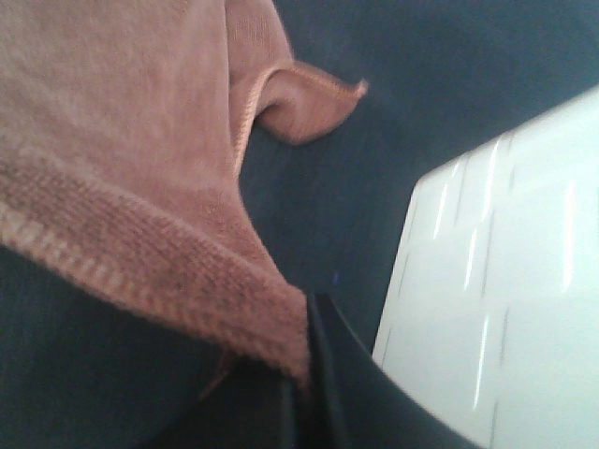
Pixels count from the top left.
**Of the point at (371, 73) and the point at (292, 180), which one is farther from the camera?**
The point at (371, 73).

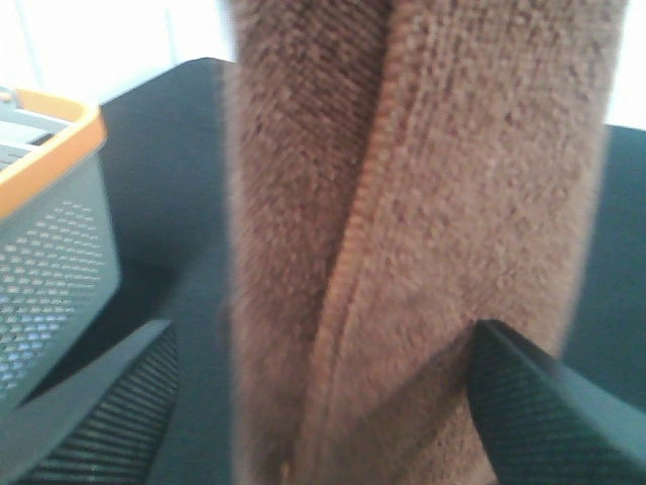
**Of the point at (596, 254) and the point at (635, 393), which one is farther from the camera?**
The point at (596, 254).

